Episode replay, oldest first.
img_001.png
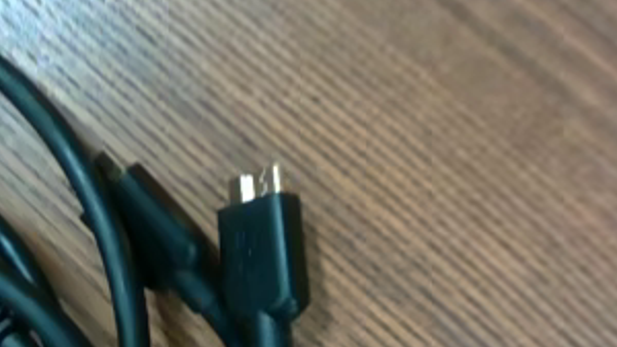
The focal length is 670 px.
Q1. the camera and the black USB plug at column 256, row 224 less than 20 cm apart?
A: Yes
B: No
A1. A

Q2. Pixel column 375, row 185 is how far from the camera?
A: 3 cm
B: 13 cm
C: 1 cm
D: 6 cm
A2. B

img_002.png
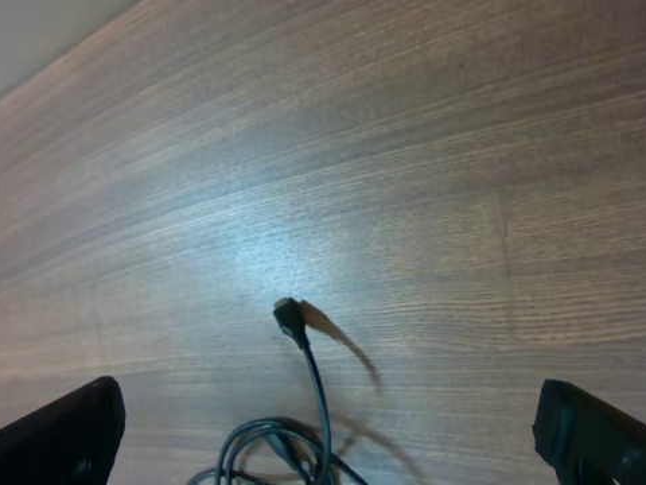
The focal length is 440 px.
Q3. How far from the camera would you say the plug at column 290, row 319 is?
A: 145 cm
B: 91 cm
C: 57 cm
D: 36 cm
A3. D

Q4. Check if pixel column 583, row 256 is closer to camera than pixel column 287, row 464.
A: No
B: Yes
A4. B

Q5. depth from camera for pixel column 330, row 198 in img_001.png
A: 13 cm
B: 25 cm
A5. A

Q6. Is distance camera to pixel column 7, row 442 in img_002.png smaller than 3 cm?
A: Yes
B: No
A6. B

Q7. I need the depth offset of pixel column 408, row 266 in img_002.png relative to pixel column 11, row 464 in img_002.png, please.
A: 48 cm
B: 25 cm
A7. B

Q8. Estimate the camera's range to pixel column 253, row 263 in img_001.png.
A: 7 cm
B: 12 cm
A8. B

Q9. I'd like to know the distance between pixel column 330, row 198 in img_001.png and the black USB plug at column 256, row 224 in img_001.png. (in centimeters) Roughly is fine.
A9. 2 cm

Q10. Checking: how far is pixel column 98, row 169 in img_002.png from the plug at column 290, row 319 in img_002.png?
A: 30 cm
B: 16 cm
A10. A

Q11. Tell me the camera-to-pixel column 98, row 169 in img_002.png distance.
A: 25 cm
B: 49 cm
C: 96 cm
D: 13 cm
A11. B

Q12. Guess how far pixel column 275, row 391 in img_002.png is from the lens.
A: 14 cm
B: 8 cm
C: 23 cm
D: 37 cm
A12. D

